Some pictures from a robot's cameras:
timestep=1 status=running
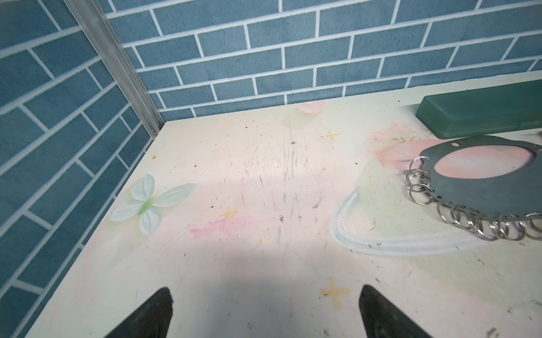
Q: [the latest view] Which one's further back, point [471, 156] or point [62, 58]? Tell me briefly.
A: Looks like point [62, 58].
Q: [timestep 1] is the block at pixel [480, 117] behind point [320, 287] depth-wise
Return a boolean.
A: True
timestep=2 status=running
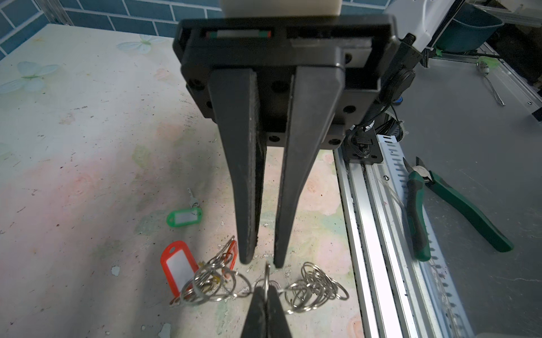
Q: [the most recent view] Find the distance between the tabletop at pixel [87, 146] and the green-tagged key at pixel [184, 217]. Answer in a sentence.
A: They're about 21.6 cm apart.
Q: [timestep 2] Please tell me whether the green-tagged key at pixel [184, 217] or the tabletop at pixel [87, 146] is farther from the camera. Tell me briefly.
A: Probably the tabletop.
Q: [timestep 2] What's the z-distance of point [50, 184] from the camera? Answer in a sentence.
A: It's 28.4 cm away.
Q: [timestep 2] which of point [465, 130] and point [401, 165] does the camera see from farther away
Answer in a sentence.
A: It would be point [465, 130].
